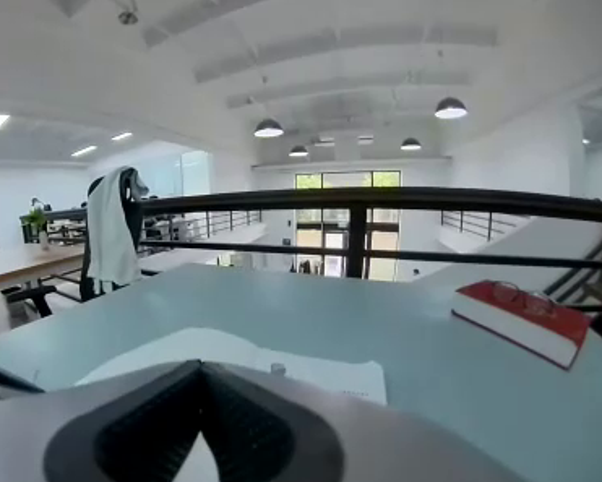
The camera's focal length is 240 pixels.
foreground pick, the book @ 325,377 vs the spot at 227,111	The book @ 325,377
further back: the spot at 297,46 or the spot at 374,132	The spot at 374,132
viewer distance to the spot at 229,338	39 centimeters
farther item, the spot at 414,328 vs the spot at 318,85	The spot at 318,85
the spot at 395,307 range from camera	57 centimeters
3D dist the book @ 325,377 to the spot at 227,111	587 centimeters
